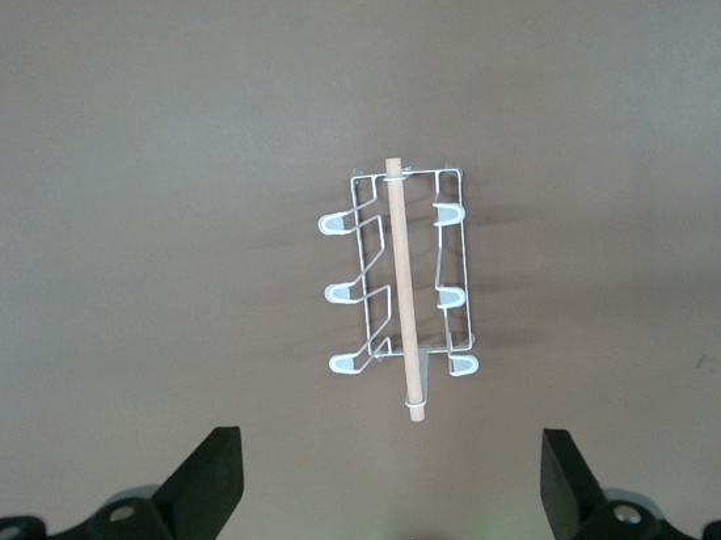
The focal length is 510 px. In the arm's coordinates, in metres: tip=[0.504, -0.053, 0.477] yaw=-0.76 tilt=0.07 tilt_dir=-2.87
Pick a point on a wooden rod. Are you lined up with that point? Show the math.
Wooden rod: pixel (391, 164)
Where the gripper would land: (429, 260)
Gap right in the image ≈ -0.027 m
Gap up in the image ≈ 0.110 m
Image right, in the arm's axes = (cos(yaw), sin(yaw)) = (cos(-0.76), sin(-0.76)) = (0.725, -0.689)
Image up, in the arm's axes = (-sin(yaw), cos(yaw)) = (0.689, 0.725)
Move = gap right * image right + gap up * image up = -0.027 * (0.725, -0.689) + 0.110 * (0.689, 0.725) = (0.056, 0.098) m
Target = tip + move = (0.504, -0.053) + (0.056, 0.098) = (0.560, 0.045) m
Distance to move = sqrt(0.056^2 + 0.098^2) = 0.113 m
Lined up (within 0.02 m)? 0.113 >= 0.02, so no
